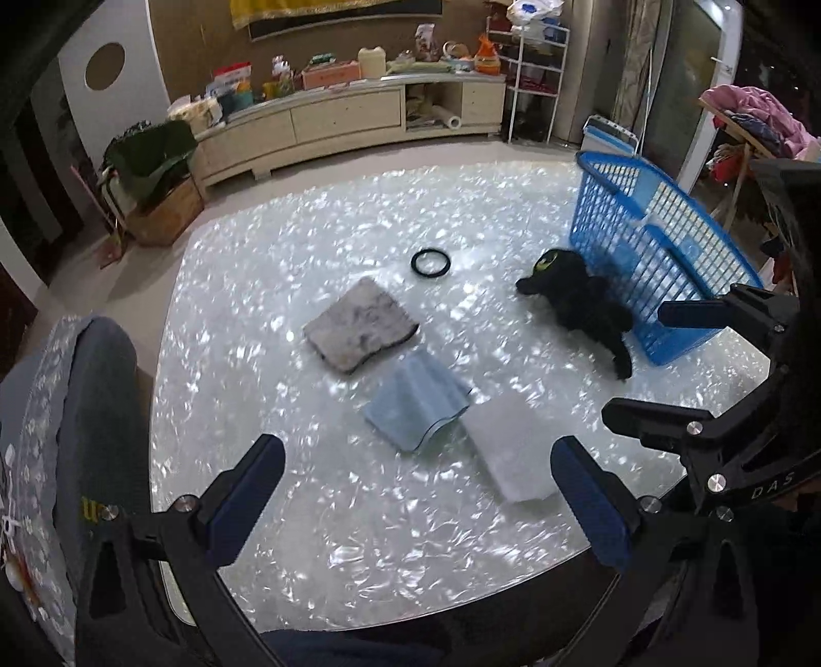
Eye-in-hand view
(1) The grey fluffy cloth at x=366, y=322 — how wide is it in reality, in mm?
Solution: roughly 92mm
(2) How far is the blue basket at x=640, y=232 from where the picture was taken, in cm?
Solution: roughly 23.4cm
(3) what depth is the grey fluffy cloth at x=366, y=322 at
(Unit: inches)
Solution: roughly 12.0in
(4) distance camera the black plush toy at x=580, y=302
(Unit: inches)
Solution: roughly 11.0in
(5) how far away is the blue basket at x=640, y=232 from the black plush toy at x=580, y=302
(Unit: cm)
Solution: roughly 9.8cm
